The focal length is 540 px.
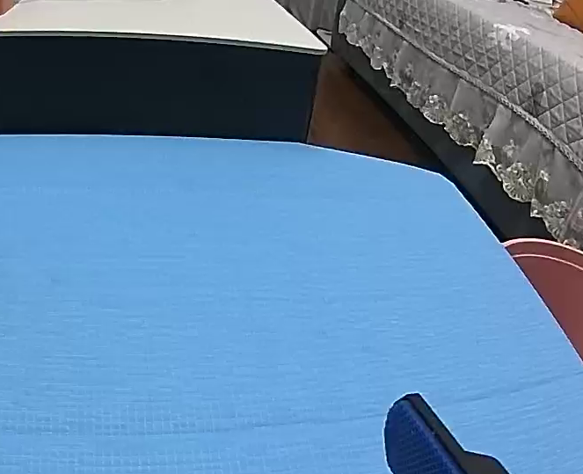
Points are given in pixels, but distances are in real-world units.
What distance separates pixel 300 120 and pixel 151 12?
0.577 feet

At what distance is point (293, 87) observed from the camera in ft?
1.528

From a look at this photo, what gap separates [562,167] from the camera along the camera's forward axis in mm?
814

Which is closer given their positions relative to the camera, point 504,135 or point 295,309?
point 295,309

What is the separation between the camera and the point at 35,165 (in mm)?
392

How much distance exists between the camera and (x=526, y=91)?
902 millimetres

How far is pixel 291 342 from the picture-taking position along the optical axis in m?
0.299

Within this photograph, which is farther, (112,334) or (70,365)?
(112,334)

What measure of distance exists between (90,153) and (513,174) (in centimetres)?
76.8

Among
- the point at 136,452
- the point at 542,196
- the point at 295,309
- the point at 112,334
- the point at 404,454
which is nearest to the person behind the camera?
the point at 404,454

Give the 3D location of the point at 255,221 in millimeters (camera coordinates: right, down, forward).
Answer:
(-26, -11, 390)

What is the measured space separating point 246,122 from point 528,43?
2.277 ft

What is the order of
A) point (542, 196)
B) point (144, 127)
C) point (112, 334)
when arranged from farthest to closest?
point (542, 196)
point (144, 127)
point (112, 334)

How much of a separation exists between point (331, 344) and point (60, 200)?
21.5 centimetres

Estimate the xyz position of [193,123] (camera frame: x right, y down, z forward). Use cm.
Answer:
(-8.3, -10.0, 46.2)

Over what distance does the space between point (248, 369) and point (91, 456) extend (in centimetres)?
9.4

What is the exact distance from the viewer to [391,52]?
4.644 ft

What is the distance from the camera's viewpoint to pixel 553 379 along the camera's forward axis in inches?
12.43

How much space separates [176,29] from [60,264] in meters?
0.232

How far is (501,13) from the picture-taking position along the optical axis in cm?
111.4

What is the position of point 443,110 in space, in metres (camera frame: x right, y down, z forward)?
(0.350, -0.279, 1.166)

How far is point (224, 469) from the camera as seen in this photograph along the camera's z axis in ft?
0.736

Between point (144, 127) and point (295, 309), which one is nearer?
point (295, 309)
